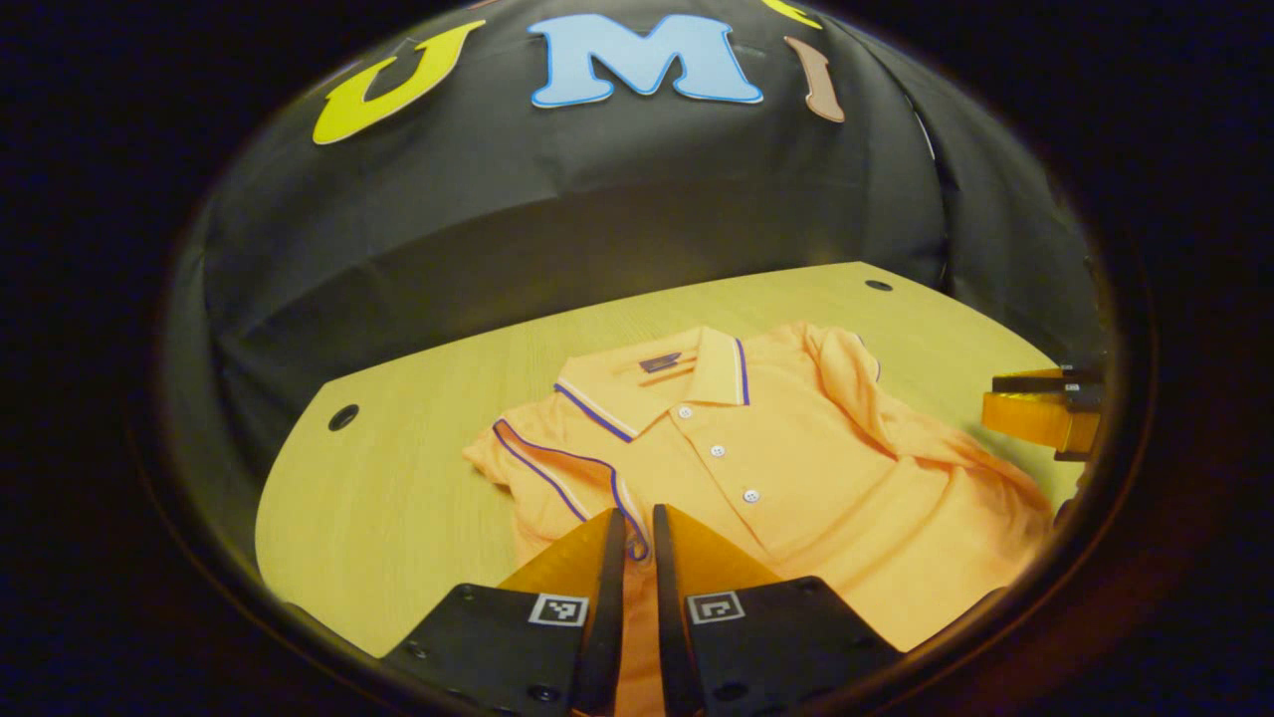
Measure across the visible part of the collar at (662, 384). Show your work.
Actual size ≈ 16.1 cm
Edges: (577, 405), (745, 364)
Size in the image = sqrt((745 - 577)^2 + (405 - 364)^2) = 173 px
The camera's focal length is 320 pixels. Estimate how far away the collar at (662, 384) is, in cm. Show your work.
Distance = focal length * actual size / size in the image = 320 * 16.1 / 173 = 29.8 cm
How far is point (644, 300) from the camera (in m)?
0.512
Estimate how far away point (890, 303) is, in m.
0.423
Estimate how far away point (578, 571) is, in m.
0.081
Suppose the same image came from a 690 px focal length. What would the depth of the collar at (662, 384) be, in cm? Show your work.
Distance = focal length * actual size / size in the image = 690 * 16.1 / 173 = 64.2 cm
